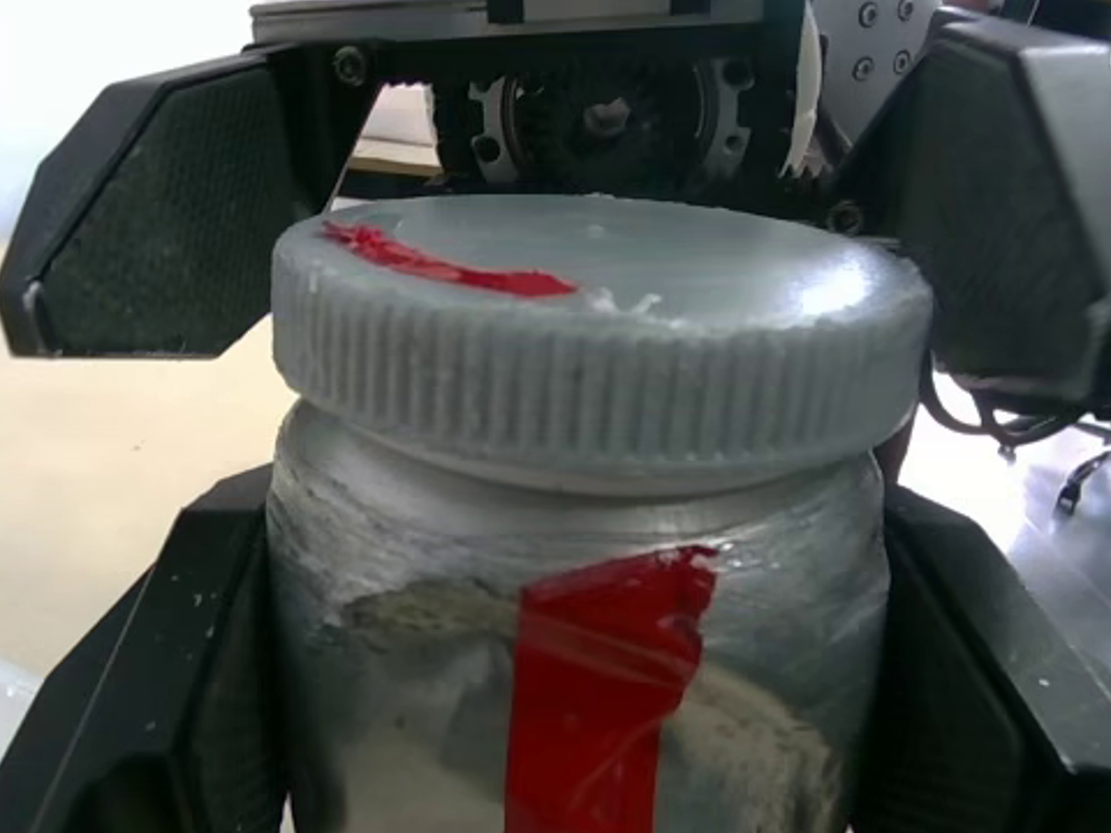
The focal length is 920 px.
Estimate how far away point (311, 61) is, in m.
0.115
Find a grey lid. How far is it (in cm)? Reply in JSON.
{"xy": [723, 343], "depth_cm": 5.6}
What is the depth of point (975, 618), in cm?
6.6
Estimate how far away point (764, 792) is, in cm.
6.7
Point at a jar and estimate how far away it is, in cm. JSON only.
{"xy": [584, 579], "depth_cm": 6.0}
